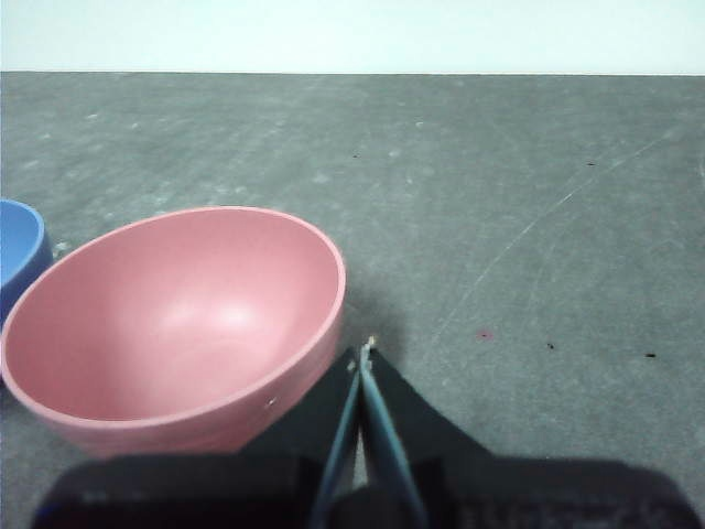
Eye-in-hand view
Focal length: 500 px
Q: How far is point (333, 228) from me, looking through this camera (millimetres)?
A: roughly 401 millimeters
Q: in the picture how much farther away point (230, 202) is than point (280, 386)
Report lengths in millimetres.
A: roughly 280 millimeters
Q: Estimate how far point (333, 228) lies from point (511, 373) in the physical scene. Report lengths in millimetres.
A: roughly 188 millimeters
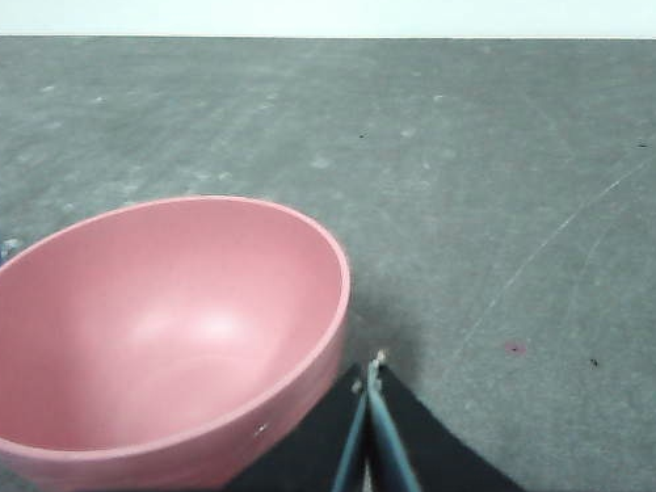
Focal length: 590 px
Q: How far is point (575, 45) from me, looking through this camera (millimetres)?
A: roughly 669 millimeters
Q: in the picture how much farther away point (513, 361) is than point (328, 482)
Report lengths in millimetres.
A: roughly 203 millimeters
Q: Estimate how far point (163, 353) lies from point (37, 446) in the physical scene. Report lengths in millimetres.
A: roughly 75 millimeters
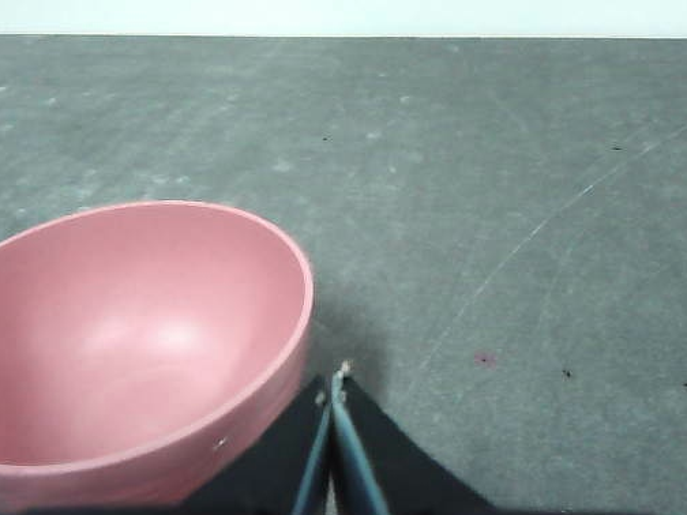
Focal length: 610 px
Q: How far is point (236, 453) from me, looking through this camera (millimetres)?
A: roughly 168 millimeters
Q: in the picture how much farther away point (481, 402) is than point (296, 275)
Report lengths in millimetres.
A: roughly 49 millimeters
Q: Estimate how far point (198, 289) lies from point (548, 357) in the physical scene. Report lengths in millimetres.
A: roughly 169 millimeters
